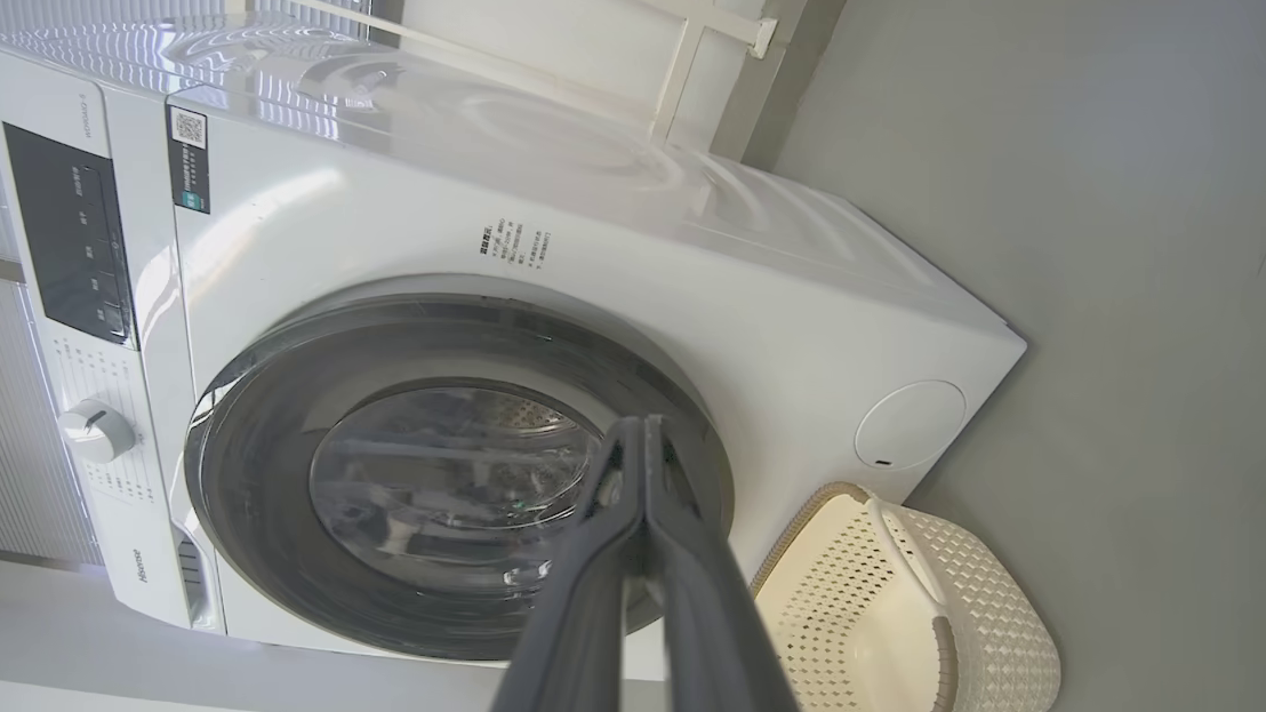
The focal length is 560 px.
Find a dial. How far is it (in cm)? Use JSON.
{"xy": [99, 430], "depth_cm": 43.7}
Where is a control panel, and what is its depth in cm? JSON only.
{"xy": [67, 229], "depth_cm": 36.5}
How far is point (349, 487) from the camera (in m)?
0.50
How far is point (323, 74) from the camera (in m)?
0.49
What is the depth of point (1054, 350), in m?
0.46
